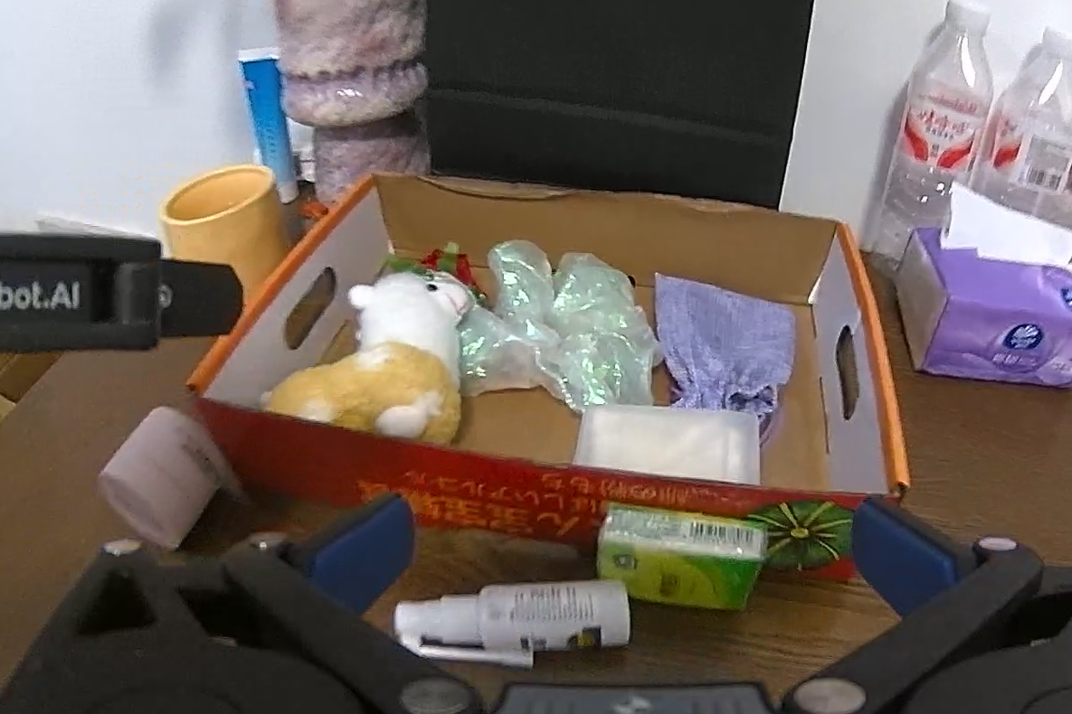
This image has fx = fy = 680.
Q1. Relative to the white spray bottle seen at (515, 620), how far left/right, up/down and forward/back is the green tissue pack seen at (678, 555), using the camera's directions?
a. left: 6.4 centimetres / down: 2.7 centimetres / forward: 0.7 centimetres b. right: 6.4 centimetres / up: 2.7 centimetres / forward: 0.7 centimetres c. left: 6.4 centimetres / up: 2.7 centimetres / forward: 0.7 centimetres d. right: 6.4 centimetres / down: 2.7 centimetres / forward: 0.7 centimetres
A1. b

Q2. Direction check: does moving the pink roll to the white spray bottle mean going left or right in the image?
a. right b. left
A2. a

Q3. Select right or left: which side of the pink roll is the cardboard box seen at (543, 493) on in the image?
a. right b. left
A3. a

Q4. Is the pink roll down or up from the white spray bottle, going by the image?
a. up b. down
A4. a

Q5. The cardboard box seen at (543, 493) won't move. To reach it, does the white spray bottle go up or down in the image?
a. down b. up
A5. b

